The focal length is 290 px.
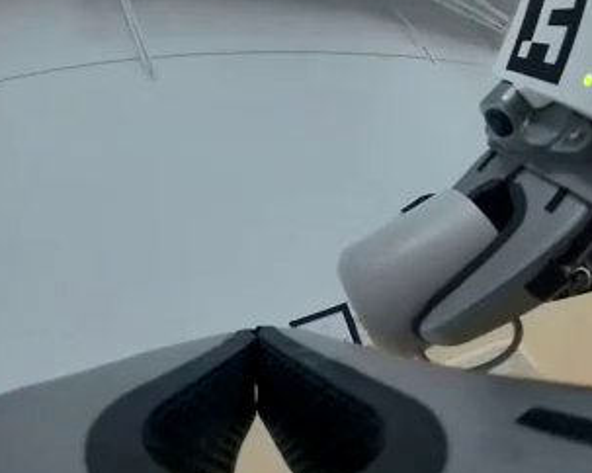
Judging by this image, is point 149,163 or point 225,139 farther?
point 225,139

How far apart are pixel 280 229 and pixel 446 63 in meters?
2.670

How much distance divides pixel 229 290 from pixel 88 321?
46.2 centimetres

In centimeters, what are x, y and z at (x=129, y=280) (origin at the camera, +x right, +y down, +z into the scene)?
(-51.1, 15.2, 83.6)

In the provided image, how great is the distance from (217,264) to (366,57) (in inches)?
68.61

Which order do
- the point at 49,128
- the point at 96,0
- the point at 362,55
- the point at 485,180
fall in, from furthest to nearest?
the point at 362,55, the point at 96,0, the point at 49,128, the point at 485,180

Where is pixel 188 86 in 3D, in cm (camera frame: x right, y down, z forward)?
(-44.8, -63.5, 109.1)

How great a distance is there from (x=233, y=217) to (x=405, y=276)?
3.089 ft

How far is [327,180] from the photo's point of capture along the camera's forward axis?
1.328 metres

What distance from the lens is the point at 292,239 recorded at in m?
1.162

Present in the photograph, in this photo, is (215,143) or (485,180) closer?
(485,180)

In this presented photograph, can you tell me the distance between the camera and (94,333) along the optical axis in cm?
75.1

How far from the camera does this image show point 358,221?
1.356 meters

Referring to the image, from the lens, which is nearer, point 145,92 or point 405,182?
point 145,92

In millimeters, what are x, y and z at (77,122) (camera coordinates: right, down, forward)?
(-786, -398, 828)

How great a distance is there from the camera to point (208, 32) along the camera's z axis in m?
1.218

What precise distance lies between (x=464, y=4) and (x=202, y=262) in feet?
13.013

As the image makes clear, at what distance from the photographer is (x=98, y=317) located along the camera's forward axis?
766mm

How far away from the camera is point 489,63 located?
3392 mm

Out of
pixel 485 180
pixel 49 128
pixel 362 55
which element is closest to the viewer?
pixel 485 180

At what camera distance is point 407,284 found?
16.8cm

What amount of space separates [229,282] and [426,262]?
0.897 metres

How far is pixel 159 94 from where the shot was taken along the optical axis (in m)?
1.016
